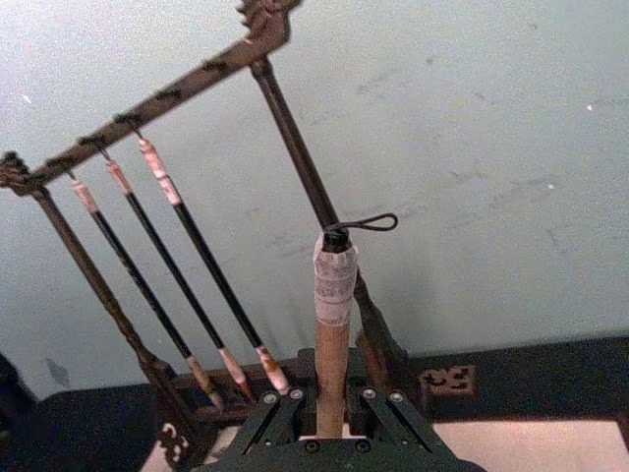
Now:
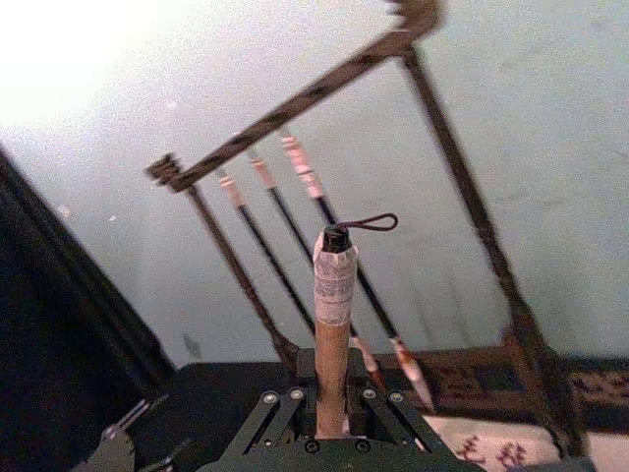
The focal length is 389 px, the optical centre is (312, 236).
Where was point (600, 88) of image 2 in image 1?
[436, 115]
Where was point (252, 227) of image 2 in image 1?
[108, 235]
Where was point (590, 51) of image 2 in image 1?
[426, 83]
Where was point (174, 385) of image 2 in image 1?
[32, 421]
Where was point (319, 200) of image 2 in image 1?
[179, 207]
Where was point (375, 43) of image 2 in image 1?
[228, 52]
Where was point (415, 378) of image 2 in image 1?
[280, 386]
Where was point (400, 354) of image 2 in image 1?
[265, 363]
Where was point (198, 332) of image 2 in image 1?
[64, 356]
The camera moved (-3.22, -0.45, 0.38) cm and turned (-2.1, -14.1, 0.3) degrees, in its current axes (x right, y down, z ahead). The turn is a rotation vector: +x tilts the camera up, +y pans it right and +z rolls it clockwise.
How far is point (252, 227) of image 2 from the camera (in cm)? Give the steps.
Same point in image 1: (108, 235)
Lens distortion: small
Without the rotation = (108, 235) rotated by (2.1, 14.1, -0.3) degrees = (218, 222)
Shift in x = 218 - 252 = -34 px
Pixels from centre = 218 - 312 = -94 px
Depth = (focal length × move right - pixels from centre × move ahead) / shift = (389 × (-3.22) - (-94) × 0.38) / (-34) = (-1252.58 - (-35.72)) / (-34) = -1216.86 / (-34) = 35.8 cm
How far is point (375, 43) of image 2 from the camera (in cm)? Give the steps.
Same point in image 1: (228, 52)
Lens distortion: small
Without the rotation = (228, 52) rotated by (2.1, 14.1, -0.3) degrees = (323, 39)
Shift in x = 323 - 375 = -52 px
Pixels from centre = 323 - 312 = 11 px
Depth = (focal length × move right - pixels from centre × move ahead) / shift = (389 × (-3.22) - 11 × 0.38) / (-52) = (-1252.58 - 4.18) / (-52) = -1256.76 / (-52) = 24.2 cm
